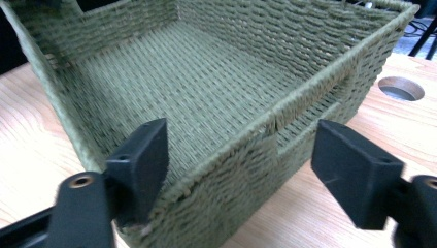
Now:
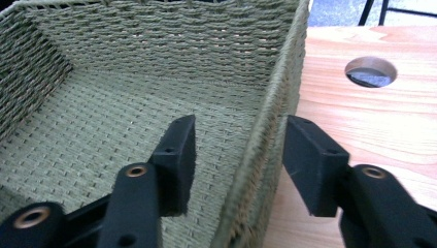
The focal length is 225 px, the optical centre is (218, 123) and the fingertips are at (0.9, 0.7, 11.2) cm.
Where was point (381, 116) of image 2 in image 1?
[402, 120]
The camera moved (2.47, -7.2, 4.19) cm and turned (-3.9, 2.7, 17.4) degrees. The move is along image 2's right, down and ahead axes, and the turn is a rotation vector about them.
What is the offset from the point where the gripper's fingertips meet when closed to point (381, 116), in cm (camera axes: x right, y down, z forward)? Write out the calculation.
Match in image 1: (402, 120)
Lens distortion: small
Without the rotation = (402, 120) rotated by (3.9, -2.7, -17.4) degrees = (376, 53)
Shift in y = 53 - 116 = -63 px
Pixels from centre = 53 - 123 = -70 px
Depth = (focal length * move down - pixels from centre * move ahead) / shift = (225 * (-7.2) - (-70) * 4.19) / (-63) = (-1620 - (-293.3)) / (-63) = -1326.7 / (-63) = 21.1 cm
Right of the camera ≈ 15.5 cm
Down from the camera ≈ -0.7 cm
Offset = (right, down, depth) - fingertips = (15.5, -0.7, 21.1) - (0.9, 0.7, 11.2) = (14.6, -1.4, 9.9) cm
Between the fingers? no
